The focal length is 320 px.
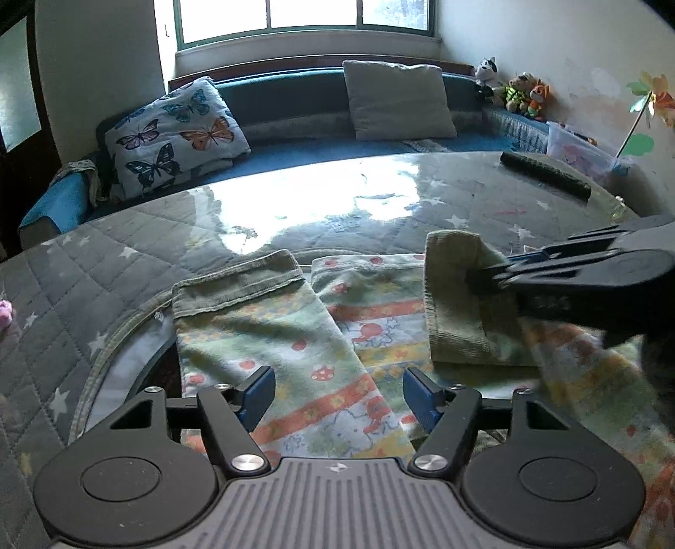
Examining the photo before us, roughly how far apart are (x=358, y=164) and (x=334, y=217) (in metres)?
0.146

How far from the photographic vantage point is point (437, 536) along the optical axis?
37 millimetres

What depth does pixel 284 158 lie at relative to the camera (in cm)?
130.1

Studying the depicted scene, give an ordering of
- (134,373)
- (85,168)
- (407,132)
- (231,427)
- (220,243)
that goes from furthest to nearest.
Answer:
(407,132) > (85,168) > (220,243) > (134,373) > (231,427)

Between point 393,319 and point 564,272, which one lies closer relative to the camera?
point 564,272

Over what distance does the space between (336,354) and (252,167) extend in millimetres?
1271

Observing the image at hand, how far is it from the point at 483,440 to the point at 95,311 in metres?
0.308

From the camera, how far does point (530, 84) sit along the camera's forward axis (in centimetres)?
130.5

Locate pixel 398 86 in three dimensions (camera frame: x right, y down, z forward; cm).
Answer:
(31.6, -113.2, 140.2)

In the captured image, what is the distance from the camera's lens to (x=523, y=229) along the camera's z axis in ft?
0.961

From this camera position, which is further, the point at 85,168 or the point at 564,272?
the point at 85,168

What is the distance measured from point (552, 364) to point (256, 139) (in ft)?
5.393

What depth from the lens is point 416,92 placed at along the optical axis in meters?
1.430

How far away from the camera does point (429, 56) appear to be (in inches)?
78.28

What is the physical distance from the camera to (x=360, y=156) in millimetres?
1315

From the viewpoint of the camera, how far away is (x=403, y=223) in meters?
0.294

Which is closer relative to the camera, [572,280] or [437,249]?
[572,280]

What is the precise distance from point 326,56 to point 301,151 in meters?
0.935

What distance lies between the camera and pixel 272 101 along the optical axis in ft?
4.492

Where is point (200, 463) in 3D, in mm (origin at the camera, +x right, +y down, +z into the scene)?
(-30, 35, 55)

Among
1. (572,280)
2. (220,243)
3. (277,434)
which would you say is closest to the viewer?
(572,280)

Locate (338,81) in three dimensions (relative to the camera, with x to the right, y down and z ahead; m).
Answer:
(-0.008, -1.148, 1.397)

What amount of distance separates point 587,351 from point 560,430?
0.474 ft
